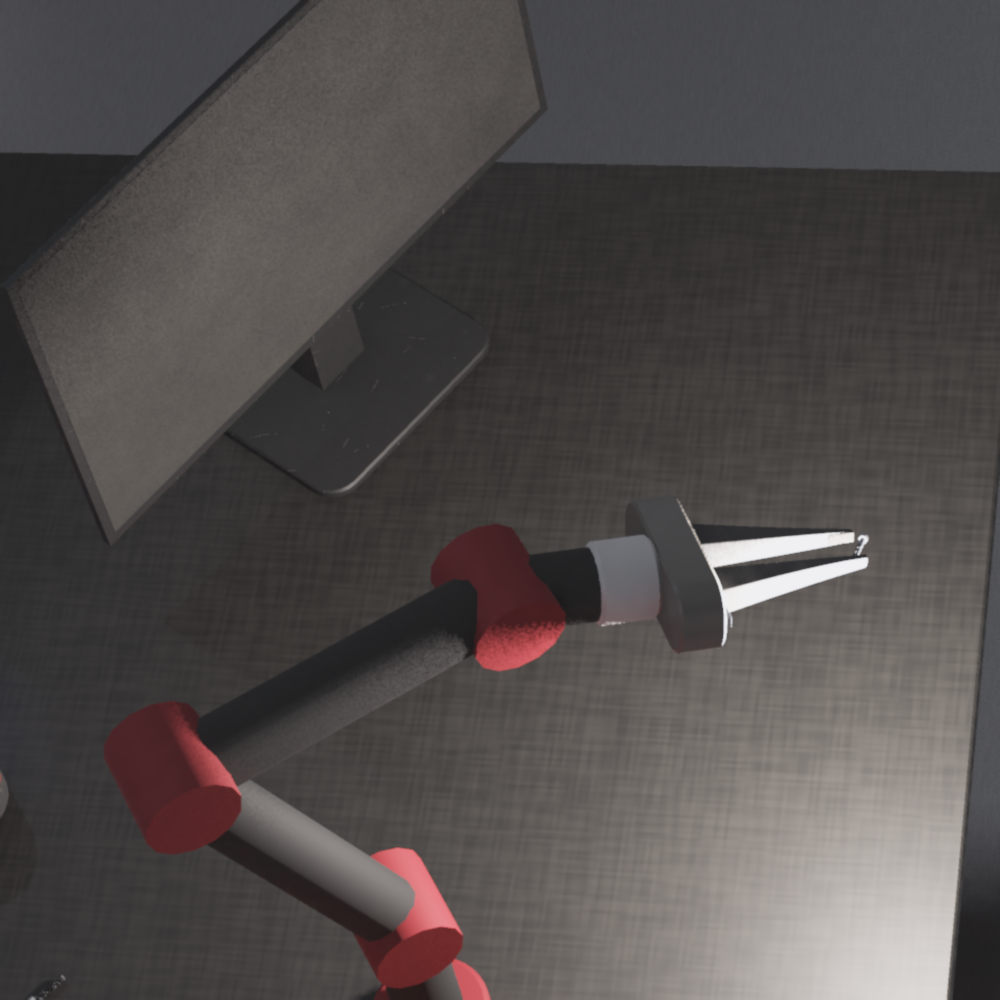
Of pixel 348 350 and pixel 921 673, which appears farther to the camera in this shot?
pixel 348 350

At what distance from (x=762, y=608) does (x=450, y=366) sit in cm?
38.2

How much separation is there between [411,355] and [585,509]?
232 mm

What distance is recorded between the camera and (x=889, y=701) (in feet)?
10.689

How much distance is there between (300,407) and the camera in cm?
350.7

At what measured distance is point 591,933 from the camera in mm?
3176

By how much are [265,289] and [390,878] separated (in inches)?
24.38

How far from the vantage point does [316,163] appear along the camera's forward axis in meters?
3.310

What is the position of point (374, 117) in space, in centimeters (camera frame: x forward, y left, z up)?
(334.4, 10.6, 32.2)

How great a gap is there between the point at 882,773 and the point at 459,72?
0.710 m

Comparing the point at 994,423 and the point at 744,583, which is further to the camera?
the point at 994,423

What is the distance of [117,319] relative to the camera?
319.7cm

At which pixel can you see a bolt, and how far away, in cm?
(48,988), 321.2 cm

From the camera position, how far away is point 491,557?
9.289 feet

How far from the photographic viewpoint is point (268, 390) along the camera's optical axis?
11.558ft

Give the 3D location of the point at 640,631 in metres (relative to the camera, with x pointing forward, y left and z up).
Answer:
(3.333, -0.118, -0.110)

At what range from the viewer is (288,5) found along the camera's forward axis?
15.343 feet

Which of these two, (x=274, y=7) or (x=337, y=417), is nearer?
(x=337, y=417)
